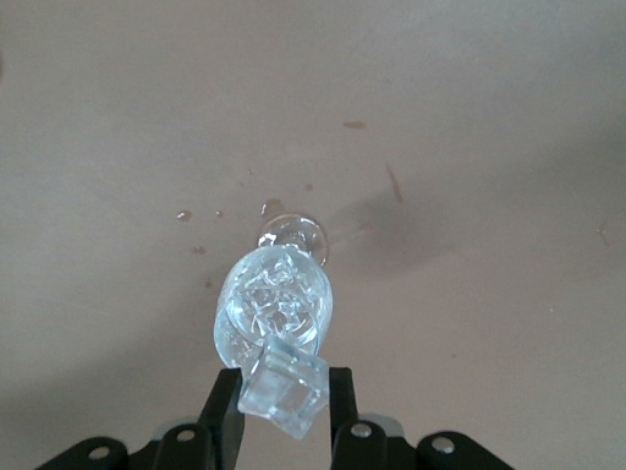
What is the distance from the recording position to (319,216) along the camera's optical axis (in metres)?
0.463

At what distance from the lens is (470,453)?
10.6 cm

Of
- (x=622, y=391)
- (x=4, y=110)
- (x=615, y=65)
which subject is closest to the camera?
(x=615, y=65)

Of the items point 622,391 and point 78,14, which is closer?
point 78,14

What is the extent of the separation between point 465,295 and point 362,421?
38.3 centimetres

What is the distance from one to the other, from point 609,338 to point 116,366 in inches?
20.36

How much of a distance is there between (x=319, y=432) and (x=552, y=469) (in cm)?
25.8

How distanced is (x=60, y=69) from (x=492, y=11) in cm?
40.0

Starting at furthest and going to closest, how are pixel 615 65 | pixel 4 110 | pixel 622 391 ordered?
pixel 622 391
pixel 4 110
pixel 615 65

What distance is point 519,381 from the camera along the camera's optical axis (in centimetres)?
49.6

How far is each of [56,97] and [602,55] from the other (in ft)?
1.659

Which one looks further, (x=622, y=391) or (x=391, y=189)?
(x=622, y=391)

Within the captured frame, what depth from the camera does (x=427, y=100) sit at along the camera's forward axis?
0.431m

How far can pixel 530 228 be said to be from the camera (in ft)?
1.495

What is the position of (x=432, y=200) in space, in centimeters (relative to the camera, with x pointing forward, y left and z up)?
(45.3, -11.4, 3.4)

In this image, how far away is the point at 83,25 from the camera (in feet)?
1.405

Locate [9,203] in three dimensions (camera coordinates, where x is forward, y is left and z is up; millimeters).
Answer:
(475, 307, 32)

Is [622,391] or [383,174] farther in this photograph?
[622,391]

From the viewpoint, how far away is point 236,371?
15.4 centimetres

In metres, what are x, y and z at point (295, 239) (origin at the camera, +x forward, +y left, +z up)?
(0.469, 0.017, -0.004)

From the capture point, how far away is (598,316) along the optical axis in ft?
1.557

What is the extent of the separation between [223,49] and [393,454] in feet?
1.303

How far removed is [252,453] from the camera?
535 millimetres
